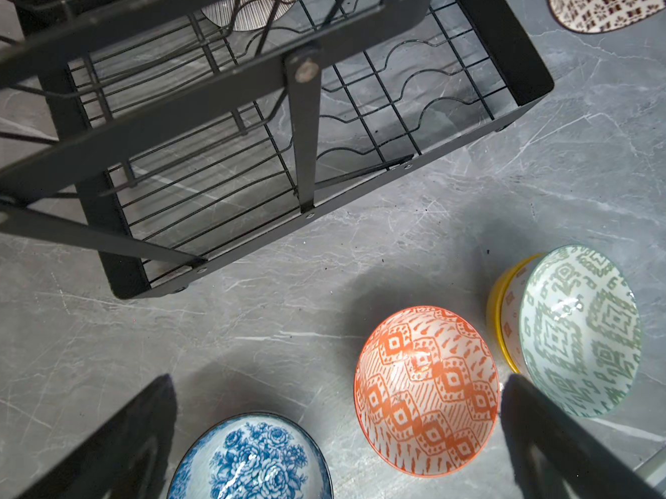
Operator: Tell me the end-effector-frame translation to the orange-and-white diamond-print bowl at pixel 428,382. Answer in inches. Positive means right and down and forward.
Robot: 3.2, 7.4, 5.6
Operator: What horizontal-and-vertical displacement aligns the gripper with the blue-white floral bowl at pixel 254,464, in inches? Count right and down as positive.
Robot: -2.8, 8.9
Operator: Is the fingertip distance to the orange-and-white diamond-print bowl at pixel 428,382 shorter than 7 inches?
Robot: no
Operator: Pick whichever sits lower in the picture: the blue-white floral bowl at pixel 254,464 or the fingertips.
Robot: the blue-white floral bowl at pixel 254,464
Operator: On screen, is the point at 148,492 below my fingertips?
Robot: yes
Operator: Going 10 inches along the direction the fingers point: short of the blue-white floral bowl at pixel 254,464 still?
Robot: no
